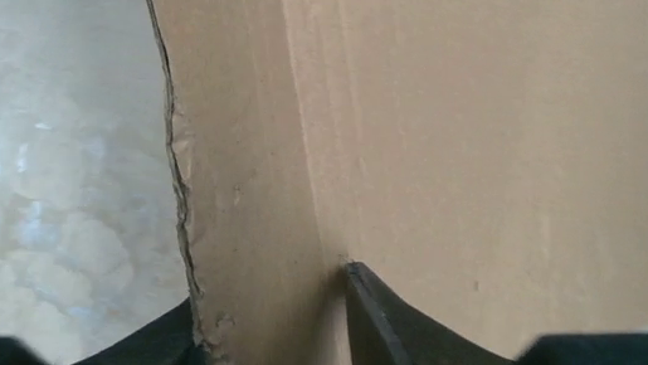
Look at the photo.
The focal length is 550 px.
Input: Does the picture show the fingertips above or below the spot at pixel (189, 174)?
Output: In the picture, the fingertips are below the spot at pixel (189, 174).
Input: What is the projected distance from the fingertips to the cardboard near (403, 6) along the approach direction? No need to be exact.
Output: The cardboard near (403, 6): 0.10 m.
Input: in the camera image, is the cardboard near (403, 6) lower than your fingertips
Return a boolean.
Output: False.
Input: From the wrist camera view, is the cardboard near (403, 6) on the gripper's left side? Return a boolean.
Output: false
